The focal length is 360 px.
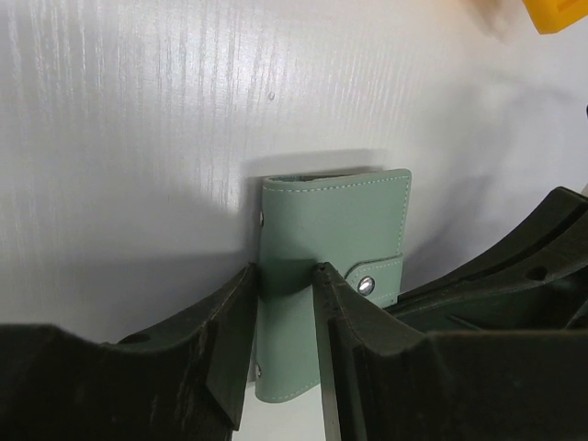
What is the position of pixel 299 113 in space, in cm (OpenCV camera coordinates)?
(0.1, -4.4, 14.3)

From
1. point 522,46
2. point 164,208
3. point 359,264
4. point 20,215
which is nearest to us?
point 20,215

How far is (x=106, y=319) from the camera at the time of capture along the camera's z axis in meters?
0.120

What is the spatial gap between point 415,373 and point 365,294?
13.3 centimetres

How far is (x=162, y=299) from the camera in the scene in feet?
0.428

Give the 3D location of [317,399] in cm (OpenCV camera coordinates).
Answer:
(1.2, 10.3, 21.1)

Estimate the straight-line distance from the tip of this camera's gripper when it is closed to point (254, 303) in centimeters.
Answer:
1.7

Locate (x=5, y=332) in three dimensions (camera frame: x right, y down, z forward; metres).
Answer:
(-0.028, 0.010, 0.034)

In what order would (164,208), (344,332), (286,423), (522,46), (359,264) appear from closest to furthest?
(344,332) < (164,208) < (359,264) < (286,423) < (522,46)

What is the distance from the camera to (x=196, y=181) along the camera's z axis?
0.125 meters

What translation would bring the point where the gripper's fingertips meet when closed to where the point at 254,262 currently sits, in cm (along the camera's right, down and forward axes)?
(-1.1, -0.3, 0.2)

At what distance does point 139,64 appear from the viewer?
4.07 inches

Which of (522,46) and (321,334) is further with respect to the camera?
(522,46)

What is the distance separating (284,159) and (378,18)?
74mm

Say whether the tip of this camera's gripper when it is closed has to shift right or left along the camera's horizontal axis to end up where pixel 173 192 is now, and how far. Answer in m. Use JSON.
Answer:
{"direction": "left", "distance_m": 0.035}

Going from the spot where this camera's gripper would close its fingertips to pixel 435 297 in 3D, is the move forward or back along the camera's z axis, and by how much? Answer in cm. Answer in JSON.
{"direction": "forward", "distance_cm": 3.6}

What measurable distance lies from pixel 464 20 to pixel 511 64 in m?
0.067

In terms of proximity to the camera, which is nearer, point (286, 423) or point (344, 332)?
point (344, 332)

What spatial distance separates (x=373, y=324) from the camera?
0.268 ft

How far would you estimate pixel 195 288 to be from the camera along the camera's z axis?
0.138m

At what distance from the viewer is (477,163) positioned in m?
0.241

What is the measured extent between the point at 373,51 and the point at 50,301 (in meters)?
0.154

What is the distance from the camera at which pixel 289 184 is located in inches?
5.13

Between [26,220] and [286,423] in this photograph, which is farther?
[286,423]

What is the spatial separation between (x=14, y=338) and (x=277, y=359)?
0.133 meters

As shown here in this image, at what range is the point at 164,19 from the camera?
10.4 centimetres

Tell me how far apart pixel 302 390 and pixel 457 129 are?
172 millimetres
